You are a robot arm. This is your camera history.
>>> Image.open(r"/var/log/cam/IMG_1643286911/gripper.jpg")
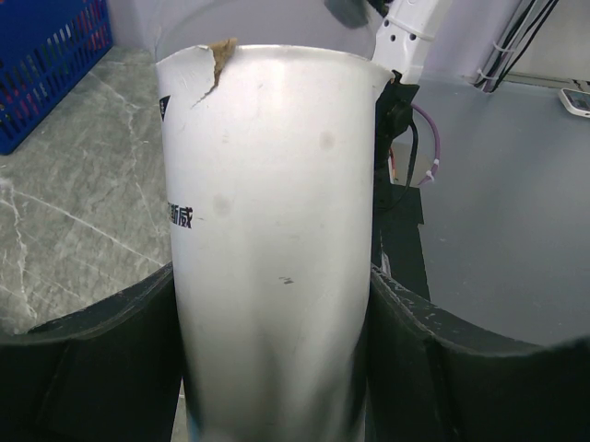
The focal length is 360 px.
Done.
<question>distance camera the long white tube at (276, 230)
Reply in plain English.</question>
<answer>Roughly 3.4 inches from the viewpoint.</answer>
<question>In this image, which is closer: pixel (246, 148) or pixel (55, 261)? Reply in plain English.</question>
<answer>Pixel (246, 148) is closest.</answer>
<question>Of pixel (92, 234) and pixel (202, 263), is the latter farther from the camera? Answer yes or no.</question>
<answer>No</answer>
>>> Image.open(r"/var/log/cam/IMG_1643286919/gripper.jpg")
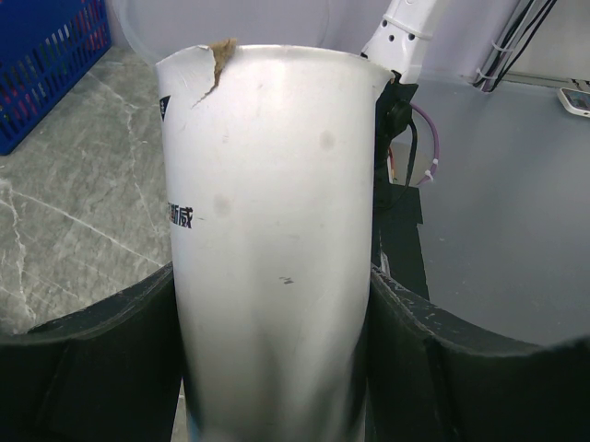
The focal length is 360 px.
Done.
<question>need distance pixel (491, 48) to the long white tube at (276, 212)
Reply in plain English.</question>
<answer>Straight line: 30.4 inches.</answer>
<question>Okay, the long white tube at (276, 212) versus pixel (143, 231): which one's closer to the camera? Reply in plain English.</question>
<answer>Pretty sure it's the long white tube at (276, 212).</answer>
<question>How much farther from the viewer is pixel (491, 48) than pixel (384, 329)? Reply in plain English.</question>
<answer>Roughly 22.5 inches.</answer>
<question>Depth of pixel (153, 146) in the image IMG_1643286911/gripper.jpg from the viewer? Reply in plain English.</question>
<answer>20.9 inches.</answer>
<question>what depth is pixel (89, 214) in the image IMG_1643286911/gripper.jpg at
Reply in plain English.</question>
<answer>Maybe 17.7 inches.</answer>
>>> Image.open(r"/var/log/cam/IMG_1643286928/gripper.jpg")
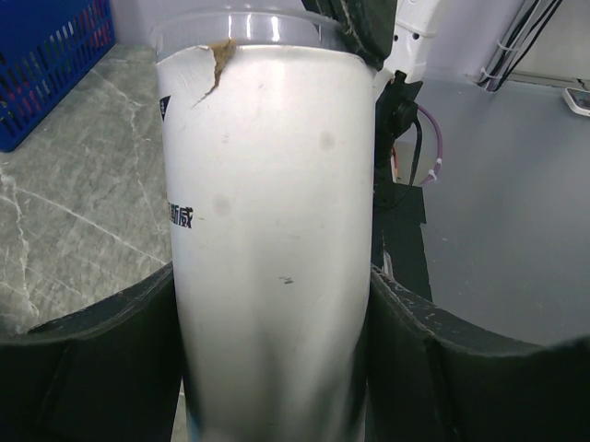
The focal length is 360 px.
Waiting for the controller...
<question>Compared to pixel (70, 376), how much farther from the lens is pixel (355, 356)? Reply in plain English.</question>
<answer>It's 1.6 inches deeper.</answer>
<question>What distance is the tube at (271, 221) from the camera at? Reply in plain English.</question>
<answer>3.4 inches, roughly.</answer>
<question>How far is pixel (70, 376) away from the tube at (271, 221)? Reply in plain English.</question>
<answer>It comes to 1.9 inches.</answer>
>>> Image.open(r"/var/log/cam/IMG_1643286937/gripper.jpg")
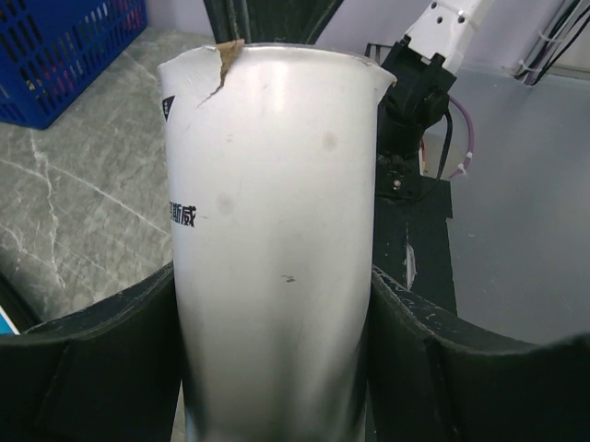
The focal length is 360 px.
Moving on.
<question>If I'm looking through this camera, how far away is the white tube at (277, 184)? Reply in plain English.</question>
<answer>Depth: 3.3 inches.</answer>
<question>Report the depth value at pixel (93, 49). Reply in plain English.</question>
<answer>It's about 22.0 inches away.</answer>
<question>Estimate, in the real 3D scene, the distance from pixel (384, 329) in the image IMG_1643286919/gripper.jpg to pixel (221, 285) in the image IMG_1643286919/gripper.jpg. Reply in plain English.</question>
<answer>I'd say 1.9 inches.</answer>
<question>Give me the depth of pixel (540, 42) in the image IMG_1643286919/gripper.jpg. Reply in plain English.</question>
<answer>It's about 27.0 inches away.</answer>
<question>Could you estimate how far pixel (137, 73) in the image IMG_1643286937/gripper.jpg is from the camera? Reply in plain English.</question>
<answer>Somewhere near 23.8 inches.</answer>
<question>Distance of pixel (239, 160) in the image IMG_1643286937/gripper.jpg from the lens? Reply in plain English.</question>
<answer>About 3.3 inches from the camera.</answer>
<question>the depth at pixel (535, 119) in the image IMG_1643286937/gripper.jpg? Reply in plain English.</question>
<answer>Depth: 23.6 inches.</answer>
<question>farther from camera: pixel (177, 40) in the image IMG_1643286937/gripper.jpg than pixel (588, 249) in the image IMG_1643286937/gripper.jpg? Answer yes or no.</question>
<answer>Yes</answer>
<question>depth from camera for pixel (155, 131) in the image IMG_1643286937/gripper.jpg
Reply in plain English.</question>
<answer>Approximately 20.7 inches.</answer>
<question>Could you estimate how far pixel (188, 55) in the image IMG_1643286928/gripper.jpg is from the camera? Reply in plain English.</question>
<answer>Depth: 3.2 inches.</answer>
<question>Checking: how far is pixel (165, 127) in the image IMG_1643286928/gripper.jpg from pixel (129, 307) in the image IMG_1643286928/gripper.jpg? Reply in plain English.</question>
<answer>Somewhere around 1.9 inches.</answer>
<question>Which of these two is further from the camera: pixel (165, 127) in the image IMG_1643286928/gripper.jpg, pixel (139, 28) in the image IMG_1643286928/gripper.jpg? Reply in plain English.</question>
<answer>Pixel (139, 28) in the image IMG_1643286928/gripper.jpg.</answer>
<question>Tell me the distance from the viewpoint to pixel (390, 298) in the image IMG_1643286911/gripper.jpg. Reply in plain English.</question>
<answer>Approximately 4.0 inches.</answer>
